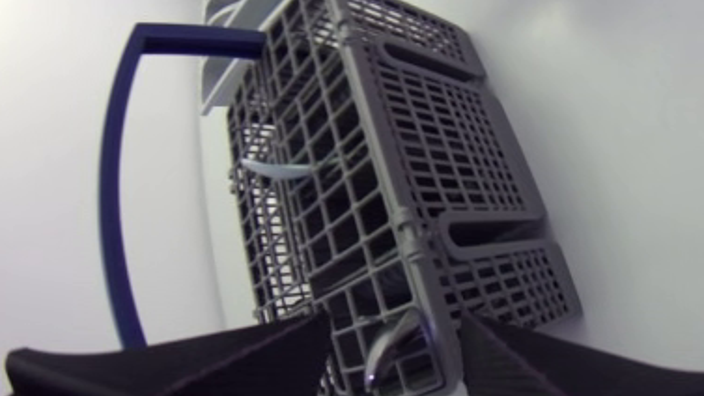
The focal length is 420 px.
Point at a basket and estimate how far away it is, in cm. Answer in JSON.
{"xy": [400, 230], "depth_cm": 15.1}
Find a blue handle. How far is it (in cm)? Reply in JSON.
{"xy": [159, 38], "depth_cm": 18.9}
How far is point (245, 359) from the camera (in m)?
0.061
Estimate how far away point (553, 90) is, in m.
0.233
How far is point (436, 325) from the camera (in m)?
0.141
